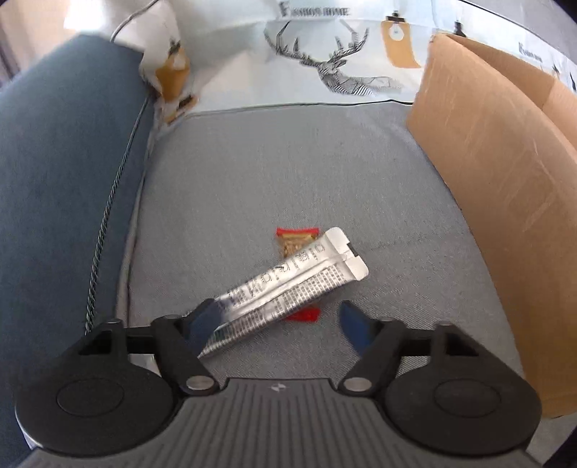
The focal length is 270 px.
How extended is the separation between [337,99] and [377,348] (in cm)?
32.5

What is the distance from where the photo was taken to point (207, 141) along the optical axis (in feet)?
0.888

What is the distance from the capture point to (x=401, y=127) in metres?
0.276

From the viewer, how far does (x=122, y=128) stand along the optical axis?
22.5 centimetres

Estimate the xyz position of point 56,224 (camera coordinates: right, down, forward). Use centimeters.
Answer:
(-13.7, -1.0, 12.1)

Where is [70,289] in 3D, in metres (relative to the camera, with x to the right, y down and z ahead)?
(-0.130, 0.030, 0.127)

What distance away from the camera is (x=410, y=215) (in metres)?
0.213

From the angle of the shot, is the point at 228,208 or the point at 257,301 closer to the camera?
the point at 257,301

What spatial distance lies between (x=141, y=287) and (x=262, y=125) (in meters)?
0.210

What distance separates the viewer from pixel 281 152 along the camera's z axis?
256mm

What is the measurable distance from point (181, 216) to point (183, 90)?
251mm

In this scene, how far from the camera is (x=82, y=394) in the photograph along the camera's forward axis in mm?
46

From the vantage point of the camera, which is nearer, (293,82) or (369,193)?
(369,193)

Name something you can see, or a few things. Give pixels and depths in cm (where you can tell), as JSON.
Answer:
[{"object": "red-ended snack bar", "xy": [296, 241]}, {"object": "grey seat cushion", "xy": [289, 162], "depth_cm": 24.9}, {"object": "cardboard box", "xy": [505, 202], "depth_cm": 15.3}]

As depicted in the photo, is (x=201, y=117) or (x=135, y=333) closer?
(x=135, y=333)

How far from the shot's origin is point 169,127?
0.984 ft

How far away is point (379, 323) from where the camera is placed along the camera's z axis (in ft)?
0.313

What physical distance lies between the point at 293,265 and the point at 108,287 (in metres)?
0.141
